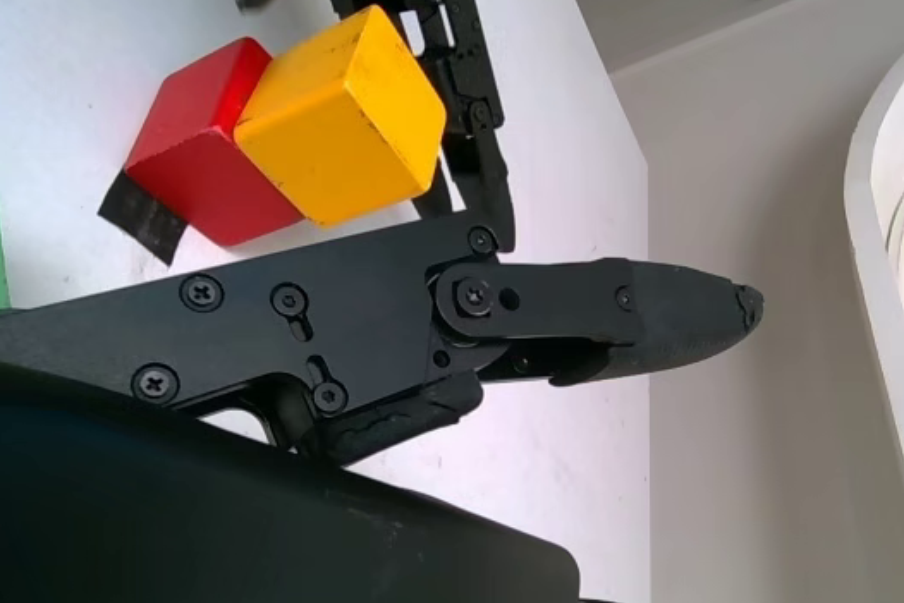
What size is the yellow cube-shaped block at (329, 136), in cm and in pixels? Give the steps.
Real size ≈ 6.6 cm
Endpoints: (267, 174), (426, 79)
Size in the image = √((426 - 267)² + (174 - 79)²) = 185 px
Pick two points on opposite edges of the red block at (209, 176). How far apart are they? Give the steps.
Real size ≈ 6.5 cm
Endpoints: (188, 65), (223, 244)
Size in the image = √((223 - 188)² + (244 - 65)²) = 182 px
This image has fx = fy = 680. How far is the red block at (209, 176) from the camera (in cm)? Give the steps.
Depth = focal length × real size / size in the image = 680 × 6.5 / 182 = 24.3 cm
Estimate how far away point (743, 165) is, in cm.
110.8
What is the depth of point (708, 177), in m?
1.132
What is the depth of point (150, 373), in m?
0.071
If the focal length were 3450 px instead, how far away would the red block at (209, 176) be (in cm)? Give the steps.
Depth = focal length × real size / size in the image = 3450 × 6.5 / 182 = 123.2 cm
